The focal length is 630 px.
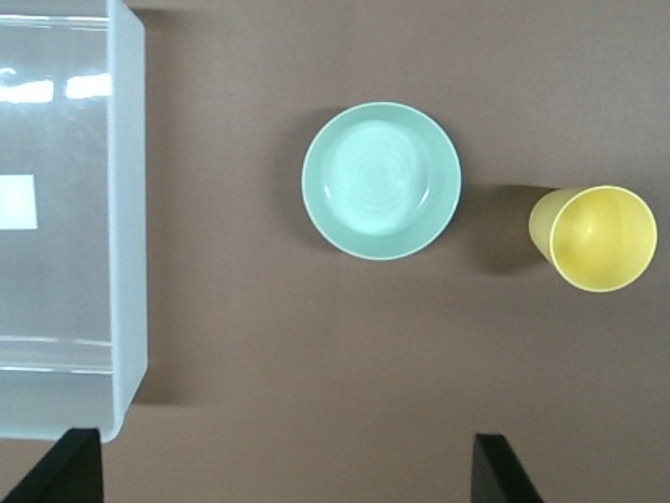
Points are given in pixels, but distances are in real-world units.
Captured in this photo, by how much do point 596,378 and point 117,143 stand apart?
0.438 meters

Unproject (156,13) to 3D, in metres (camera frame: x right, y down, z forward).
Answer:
(-0.142, -0.190, 0.492)

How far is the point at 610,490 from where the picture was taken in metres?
0.573

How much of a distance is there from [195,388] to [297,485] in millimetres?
128

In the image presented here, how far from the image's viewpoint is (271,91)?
1.657 feet

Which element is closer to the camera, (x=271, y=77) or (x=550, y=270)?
(x=271, y=77)

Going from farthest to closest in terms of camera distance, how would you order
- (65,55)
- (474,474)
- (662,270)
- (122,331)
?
(662,270)
(65,55)
(122,331)
(474,474)

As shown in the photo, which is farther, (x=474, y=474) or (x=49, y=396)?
(x=49, y=396)

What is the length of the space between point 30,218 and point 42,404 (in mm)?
153

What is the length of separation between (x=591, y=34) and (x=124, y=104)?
1.200 feet

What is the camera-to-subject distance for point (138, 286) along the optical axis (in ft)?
1.654

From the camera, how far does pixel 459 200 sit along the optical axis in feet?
1.715

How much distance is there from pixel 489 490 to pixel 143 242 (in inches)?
17.04

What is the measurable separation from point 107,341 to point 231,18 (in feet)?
0.954

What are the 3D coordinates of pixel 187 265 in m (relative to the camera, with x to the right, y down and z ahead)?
(-0.125, 0.011, 0.531)

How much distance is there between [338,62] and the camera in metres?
0.501

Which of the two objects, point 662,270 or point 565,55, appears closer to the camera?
point 565,55

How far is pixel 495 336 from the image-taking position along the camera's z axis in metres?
0.545

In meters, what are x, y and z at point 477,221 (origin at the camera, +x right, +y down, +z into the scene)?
(0.119, -0.025, 0.527)

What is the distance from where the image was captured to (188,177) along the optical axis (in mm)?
517

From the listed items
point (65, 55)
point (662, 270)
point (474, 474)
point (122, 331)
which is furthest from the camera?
point (662, 270)

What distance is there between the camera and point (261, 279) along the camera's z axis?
1.752 feet

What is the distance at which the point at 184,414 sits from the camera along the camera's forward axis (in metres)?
0.556
